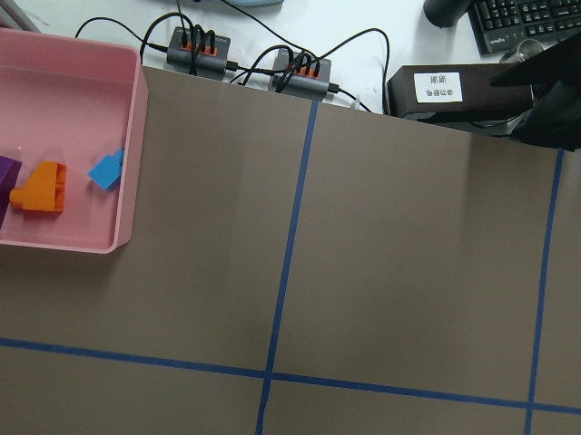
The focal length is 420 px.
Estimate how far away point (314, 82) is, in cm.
70.1
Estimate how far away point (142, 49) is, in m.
0.61
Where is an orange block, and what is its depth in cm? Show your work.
Pixel: (41, 194)
Edges: (36, 209), (39, 164)
Size in pixels = sqrt((39 - 36)**2 + (209 - 164)**2) = 45 px
Real size ~ 5.7 cm
Distance = focal length * real size / size in pixels = 420 * 5.7 / 45 = 53.2 cm
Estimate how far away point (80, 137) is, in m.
0.57
